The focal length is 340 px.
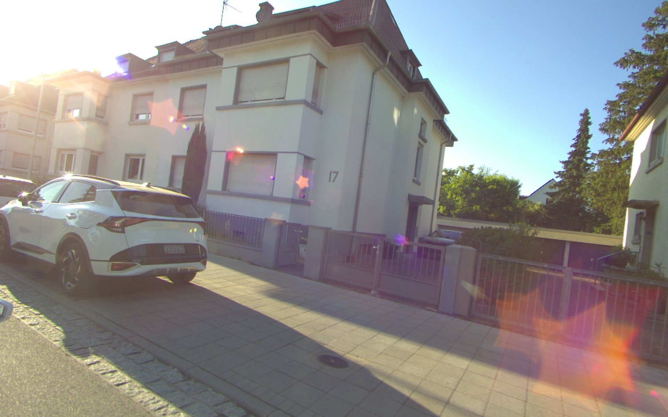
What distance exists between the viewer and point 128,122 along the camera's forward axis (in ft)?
58.9

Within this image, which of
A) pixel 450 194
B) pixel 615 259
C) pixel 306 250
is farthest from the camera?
pixel 450 194

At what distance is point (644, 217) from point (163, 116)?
21.5 meters

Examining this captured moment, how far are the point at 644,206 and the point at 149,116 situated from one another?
21.3m

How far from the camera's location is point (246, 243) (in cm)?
987

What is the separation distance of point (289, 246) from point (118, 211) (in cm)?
476

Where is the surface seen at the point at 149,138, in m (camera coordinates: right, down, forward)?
(-9.17, -3.78, 16.96)

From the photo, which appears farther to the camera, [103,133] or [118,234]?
[103,133]

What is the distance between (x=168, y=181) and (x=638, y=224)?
20427 millimetres

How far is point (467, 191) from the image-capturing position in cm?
3477

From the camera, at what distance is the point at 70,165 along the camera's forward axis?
69.0 ft

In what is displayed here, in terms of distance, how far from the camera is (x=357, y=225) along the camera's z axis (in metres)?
12.4

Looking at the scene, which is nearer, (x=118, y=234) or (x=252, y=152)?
(x=118, y=234)

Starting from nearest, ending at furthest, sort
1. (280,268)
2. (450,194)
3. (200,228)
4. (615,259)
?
(200,228) < (280,268) < (615,259) < (450,194)

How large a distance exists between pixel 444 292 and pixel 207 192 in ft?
31.8

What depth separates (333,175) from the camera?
37.2 ft

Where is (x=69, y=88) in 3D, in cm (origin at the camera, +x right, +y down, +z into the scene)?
(-1533, -716, 1974)

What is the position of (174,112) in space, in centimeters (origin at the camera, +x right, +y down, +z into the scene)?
(-751, -476, 1606)

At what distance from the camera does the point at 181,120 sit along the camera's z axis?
51.2 ft

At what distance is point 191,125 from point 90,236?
39.5 feet

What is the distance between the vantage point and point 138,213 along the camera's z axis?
4716mm

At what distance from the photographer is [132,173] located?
67.3 feet

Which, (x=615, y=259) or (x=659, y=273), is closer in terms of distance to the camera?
(x=659, y=273)
